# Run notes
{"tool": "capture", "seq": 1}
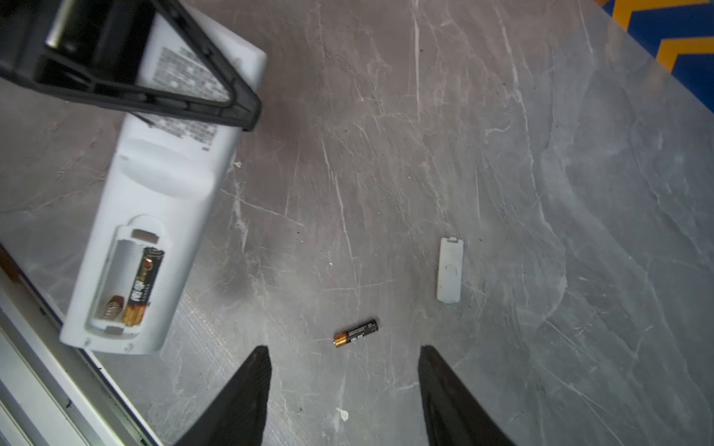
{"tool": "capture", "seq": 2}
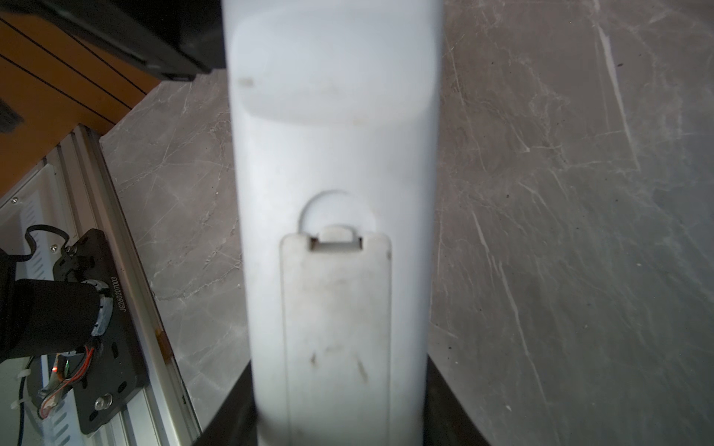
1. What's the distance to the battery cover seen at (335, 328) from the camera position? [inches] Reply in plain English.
The battery cover seen at (335, 328) has a depth from the camera of 2.3 inches.
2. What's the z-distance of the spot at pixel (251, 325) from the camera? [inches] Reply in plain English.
Looking through the camera, the spot at pixel (251, 325) is about 2.5 inches away.
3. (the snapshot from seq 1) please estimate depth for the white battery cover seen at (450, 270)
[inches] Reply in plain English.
The white battery cover seen at (450, 270) appears at a camera distance of 10.1 inches.
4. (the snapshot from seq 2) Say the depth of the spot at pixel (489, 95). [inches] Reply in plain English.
Relative to the camera, the spot at pixel (489, 95) sits at a depth of 9.0 inches.
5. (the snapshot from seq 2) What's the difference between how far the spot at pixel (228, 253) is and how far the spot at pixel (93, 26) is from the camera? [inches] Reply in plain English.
Along the optical axis, the spot at pixel (228, 253) lies beyond the spot at pixel (93, 26) by 7.6 inches.
